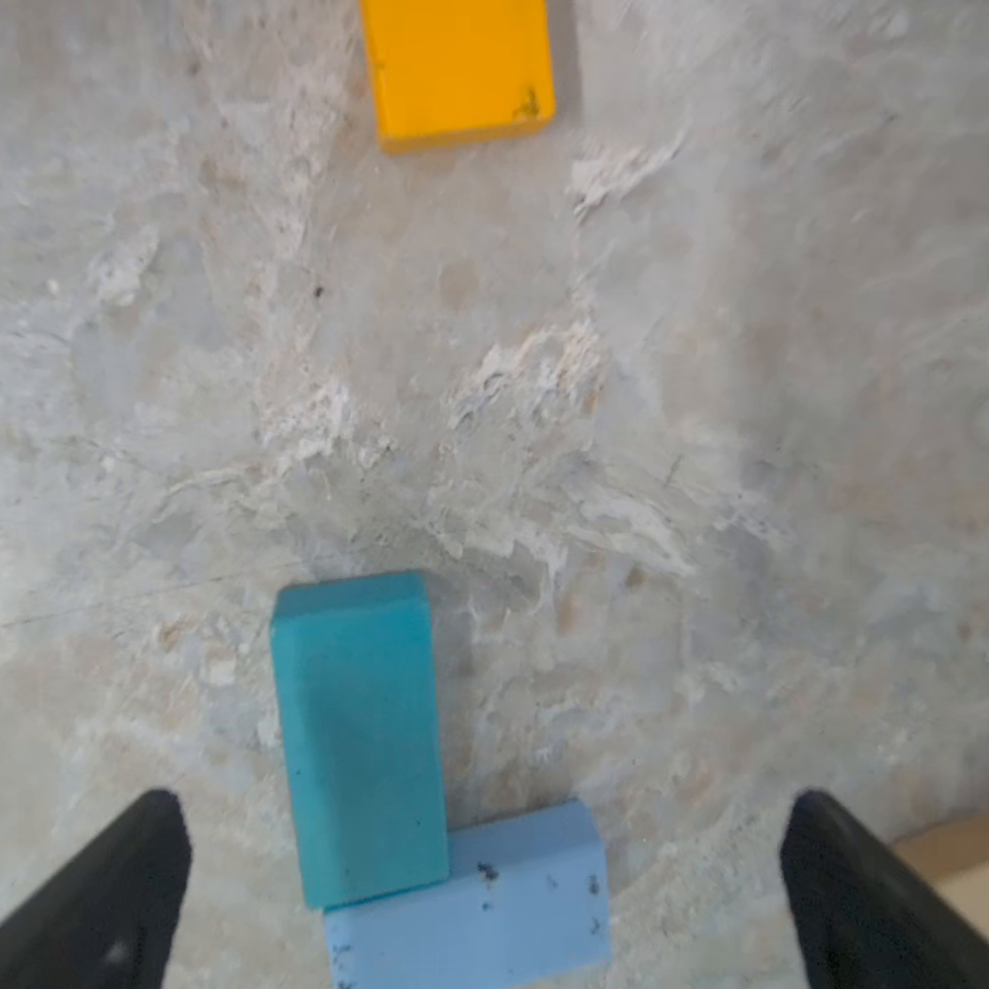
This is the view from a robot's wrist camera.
how much do we translate the arm in the plane normal to the approach direction to target the light blue block at <476, 919>
Report lengths in centimeters.
Left by 0.4 cm, then down by 5.5 cm
How much approach distance remains between the fingertips and the teal block at <355, 738> (centimeters)?
2.6 cm
I need the approach-axis distance from the fingertips to the light blue block at <476, 919>. Report lengths in centimeters.
2.1 cm
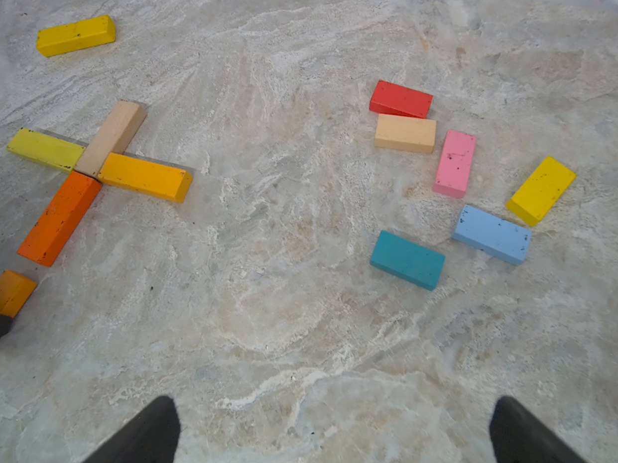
How much approach distance remains between the fingertips and the tan block at <111, 138> (centimeters)?
29.3 cm
I need the approach-axis distance from the fingertips to the pink block at <454, 164>. Report lengths in centimeters.
25.4 cm
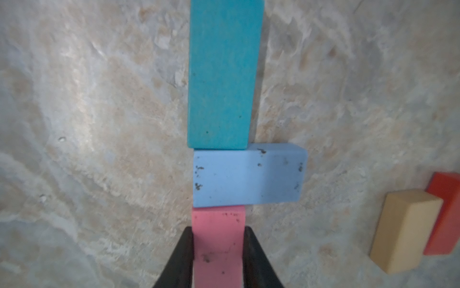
How much approach distance remains between the fingertips and the teal block at <221, 75> (centimeters)?
1.2 cm
I need the approach-axis distance from the fingertips to the light blue block at <249, 174>. Report lengths in centimeters.
0.6 cm
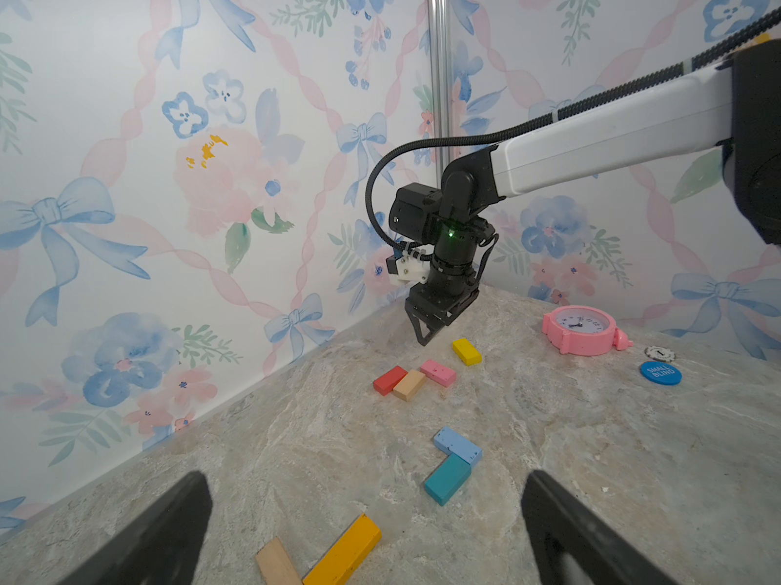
How much approach distance remains between the fingertips and the amber bar at <345, 552> (centimeters)?
14.0 cm
